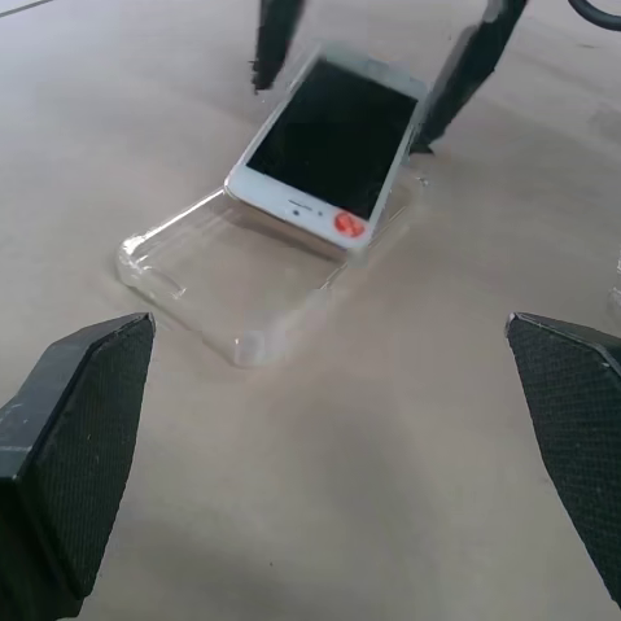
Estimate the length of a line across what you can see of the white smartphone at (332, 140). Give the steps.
Physical size ≈ 5.4 cm
Edge pixels: (272, 113), (396, 170)
Size in the image = √((396 − 272)² + (170 − 113)²) = 136 px
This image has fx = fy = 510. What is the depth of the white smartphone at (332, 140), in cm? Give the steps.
Distance = focal length × physical size ÷ size in the image = 510 × 5.4 ÷ 136 = 20.2 cm
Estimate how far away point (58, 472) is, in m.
0.061
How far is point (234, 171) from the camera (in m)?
0.183
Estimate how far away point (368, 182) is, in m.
0.194
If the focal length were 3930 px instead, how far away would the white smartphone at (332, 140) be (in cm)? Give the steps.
Distance = focal length × physical size ÷ size in the image = 3930 × 5.4 ÷ 136 = 156.0 cm
